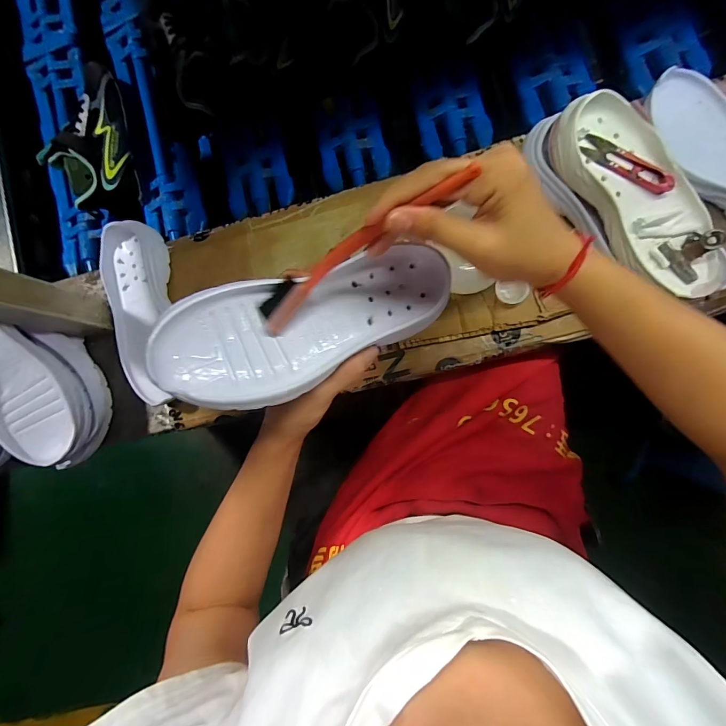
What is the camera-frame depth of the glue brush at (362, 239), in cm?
23.9
